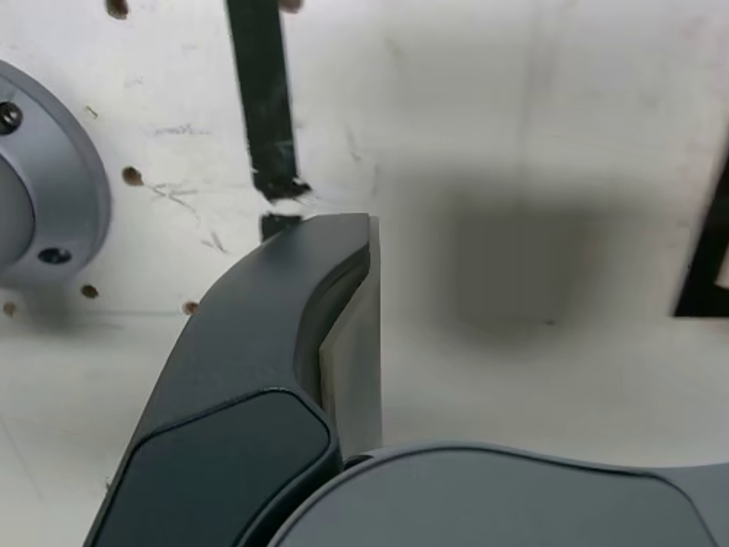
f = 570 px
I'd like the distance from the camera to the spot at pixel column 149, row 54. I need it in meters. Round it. 0.22 metres
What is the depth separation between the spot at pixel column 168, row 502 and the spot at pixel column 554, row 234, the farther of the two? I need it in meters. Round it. 0.19 metres
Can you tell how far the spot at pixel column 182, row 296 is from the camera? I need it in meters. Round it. 0.28 metres
